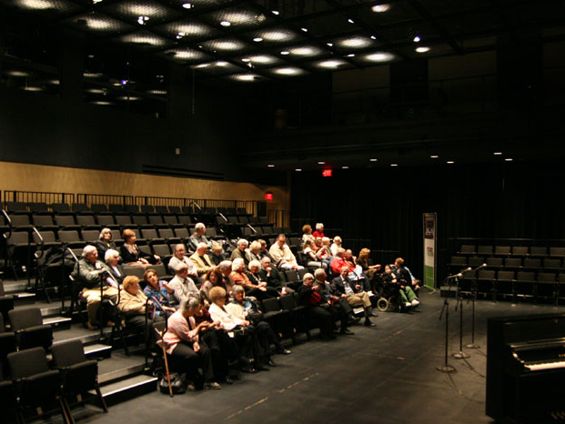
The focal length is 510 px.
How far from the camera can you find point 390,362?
23.0ft

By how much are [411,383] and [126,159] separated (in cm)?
967

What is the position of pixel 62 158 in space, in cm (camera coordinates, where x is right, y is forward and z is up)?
(-504, 1176, 122)

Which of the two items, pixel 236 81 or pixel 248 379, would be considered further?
pixel 236 81

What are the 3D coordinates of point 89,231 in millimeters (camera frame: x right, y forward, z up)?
(-3414, 9078, -347)

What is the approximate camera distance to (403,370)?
21.6 ft

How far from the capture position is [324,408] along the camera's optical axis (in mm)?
5288

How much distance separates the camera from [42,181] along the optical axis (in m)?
11.3

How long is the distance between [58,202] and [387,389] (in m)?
8.75

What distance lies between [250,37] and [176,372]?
8.42m

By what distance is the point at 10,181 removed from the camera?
10.8m

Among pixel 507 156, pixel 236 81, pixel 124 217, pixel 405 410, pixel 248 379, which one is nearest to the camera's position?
pixel 405 410

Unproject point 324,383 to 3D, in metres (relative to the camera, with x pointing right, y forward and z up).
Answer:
(0.51, 6.11, -2.07)

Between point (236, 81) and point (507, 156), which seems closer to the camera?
point (507, 156)

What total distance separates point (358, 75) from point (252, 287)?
390 inches

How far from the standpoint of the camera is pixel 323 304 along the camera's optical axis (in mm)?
8744

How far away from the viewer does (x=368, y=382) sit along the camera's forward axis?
20.1ft

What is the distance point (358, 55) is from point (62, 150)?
302 inches

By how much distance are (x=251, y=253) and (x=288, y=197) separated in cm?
830

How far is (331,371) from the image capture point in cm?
661

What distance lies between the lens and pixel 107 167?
1271 cm

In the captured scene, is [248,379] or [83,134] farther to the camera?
[83,134]

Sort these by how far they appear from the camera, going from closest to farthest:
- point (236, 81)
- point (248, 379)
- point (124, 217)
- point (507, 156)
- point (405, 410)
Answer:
point (405, 410), point (248, 379), point (124, 217), point (507, 156), point (236, 81)
